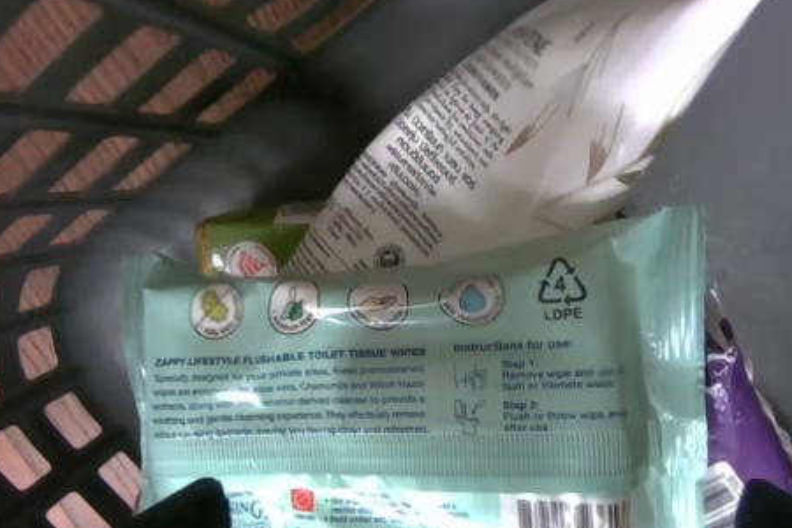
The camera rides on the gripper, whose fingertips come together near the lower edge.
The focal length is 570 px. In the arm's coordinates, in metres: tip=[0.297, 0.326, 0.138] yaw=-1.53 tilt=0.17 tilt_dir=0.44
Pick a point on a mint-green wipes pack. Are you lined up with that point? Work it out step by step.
Mint-green wipes pack: pixel (435, 396)
Where the gripper would land: (474, 453)
Offset right in the picture ≈ -0.008 m
Offset up in the picture ≈ 0.010 m
Picture right, in the arm's axes = (cos(yaw), sin(yaw)) = (cos(-1.53), sin(-1.53)) = (0.041, -0.999)
Picture up, in the arm's axes = (-sin(yaw), cos(yaw)) = (0.999, 0.041)
Move = offset right × picture right + offset up × picture up = -0.008 × (0.041, -0.999) + 0.010 × (0.999, 0.041) = (0.010, 0.008) m
Goal = tip + move = (0.297, 0.326) + (0.010, 0.008) = (0.307, 0.334) m
Length of the move = √(0.010² + 0.008²) = 0.013 m
Lined up (within 0.02 m)? 0.013 < 0.02, so yes
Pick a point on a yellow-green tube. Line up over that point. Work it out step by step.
Yellow-green tube: pixel (250, 247)
Where the gripper would land: (474, 453)
Offset right in the picture ≈ -0.070 m
Offset up in the picture ≈ 0.028 m
Picture right, in the arm's axes = (cos(yaw), sin(yaw)) = (cos(-1.53), sin(-1.53)) = (0.041, -0.999)
Picture up, in the arm's axes = (-sin(yaw), cos(yaw)) = (0.999, 0.041)
Move = offset right × picture right + offset up × picture up = -0.070 × (0.041, -0.999) + 0.028 × (0.999, 0.041) = (0.025, 0.071) m
Goal = tip + move = (0.297, 0.326) + (0.025, 0.071) = (0.322, 0.397) m
Length of the move = √(0.025² + 0.071²) = 0.075 m
Lined up already (within 0.02 m)? 0.075 ≥ 0.02, so no
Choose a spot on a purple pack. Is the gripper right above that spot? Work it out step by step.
Purple pack: pixel (752, 432)
Where the gripper would land: (474, 453)
Offset right in the picture ≈ 0.060 m
Offset up in the picture ≈ 0.000 m
Picture right, in the arm's axes = (cos(yaw), sin(yaw)) = (cos(-1.53), sin(-1.53)) = (0.041, -0.999)
Picture up, in the arm's axes = (-sin(yaw), cos(yaw)) = (0.999, 0.041)
Move = offset right × picture right + offset up × picture up = 0.060 × (0.041, -0.999) + 0.000 × (0.999, 0.041) = (0.002, -0.060) m
Goal = tip + move = (0.297, 0.326) + (0.002, -0.060) = (0.299, 0.266) m
Length of the move = √(0.002² + (-0.060)²) = 0.060 m
Lined up (within 0.02 m)? 0.060 ≥ 0.02, so no
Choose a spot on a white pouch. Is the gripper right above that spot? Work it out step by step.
White pouch: pixel (506, 132)
Where the gripper would land: (474, 453)
Offset right in the picture ≈ 0.004 m
Offset up in the picture ≈ 0.061 m
Picture right, in the arm's axes = (cos(yaw), sin(yaw)) = (cos(-1.53), sin(-1.53)) = (0.041, -0.999)
Picture up, in the arm's axes = (-sin(yaw), cos(yaw)) = (0.999, 0.041)
Move = offset right × picture right + offset up × picture up = 0.004 × (0.041, -0.999) + 0.061 × (0.999, 0.041) = (0.061, -0.001) m
Goal = tip + move = (0.297, 0.326) + (0.061, -0.001) = (0.358, 0.325) m
Length of the move = √(0.061² + (-0.001)²) = 0.061 m
Lined up (within 0.02 m)? 0.061 ≥ 0.02, so no
